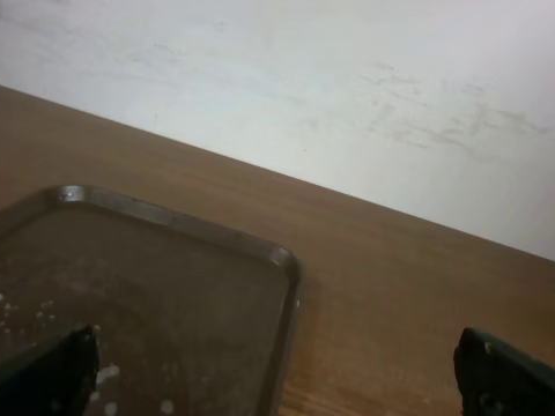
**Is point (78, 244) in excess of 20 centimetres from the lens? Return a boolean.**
true

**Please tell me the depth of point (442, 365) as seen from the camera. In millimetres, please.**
Point (442, 365) sits about 347 millimetres away.

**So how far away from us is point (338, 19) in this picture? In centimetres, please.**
Roughly 52.0 centimetres from the viewpoint.

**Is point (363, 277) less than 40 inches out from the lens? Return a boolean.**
true

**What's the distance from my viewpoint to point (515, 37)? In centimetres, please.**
Close to 48.7 centimetres.

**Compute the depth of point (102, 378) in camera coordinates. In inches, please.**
It's roughly 10.2 inches from the lens.

